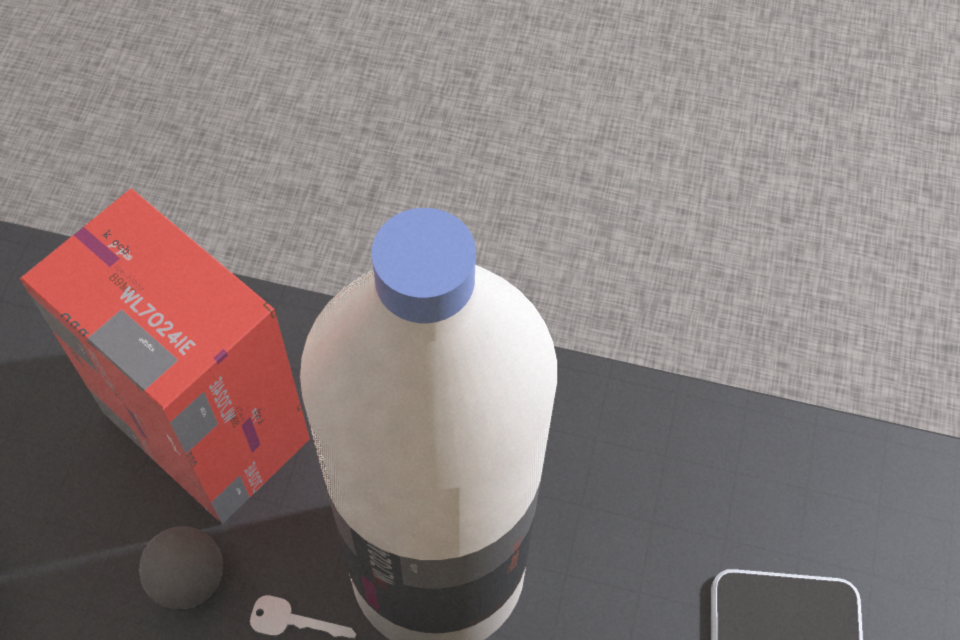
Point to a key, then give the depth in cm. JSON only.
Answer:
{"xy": [284, 618], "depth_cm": 62.1}

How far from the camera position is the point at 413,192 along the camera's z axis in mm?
1856

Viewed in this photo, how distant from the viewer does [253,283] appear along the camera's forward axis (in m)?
0.712

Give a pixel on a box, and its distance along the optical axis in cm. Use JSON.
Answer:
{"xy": [174, 351], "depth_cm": 52.7}

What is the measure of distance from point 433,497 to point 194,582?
0.227 meters

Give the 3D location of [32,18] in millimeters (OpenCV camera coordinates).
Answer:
(-708, -477, 1995)

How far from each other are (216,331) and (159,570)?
0.449 ft

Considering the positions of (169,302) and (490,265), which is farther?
(490,265)

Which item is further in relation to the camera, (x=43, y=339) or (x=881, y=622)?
(x=43, y=339)

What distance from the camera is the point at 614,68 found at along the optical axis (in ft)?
6.458

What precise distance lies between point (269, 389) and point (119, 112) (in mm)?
1444

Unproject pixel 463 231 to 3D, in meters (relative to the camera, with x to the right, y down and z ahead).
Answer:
(-0.005, -0.026, 0.366)

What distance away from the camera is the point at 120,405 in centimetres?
60.1

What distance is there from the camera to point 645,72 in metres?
1.966

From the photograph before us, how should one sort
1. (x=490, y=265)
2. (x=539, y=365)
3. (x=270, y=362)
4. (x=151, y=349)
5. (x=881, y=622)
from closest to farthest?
1. (x=539, y=365)
2. (x=151, y=349)
3. (x=270, y=362)
4. (x=881, y=622)
5. (x=490, y=265)

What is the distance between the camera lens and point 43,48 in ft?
6.457

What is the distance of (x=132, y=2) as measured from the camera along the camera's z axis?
2.014 m

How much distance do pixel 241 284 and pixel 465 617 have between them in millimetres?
179

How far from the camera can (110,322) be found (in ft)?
1.748
